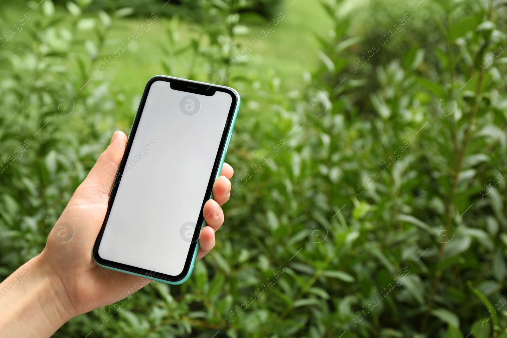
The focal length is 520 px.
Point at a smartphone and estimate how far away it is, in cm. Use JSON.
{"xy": [167, 179], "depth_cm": 38.3}
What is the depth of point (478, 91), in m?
0.42
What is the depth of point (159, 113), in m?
0.40
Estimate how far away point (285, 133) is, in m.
0.52
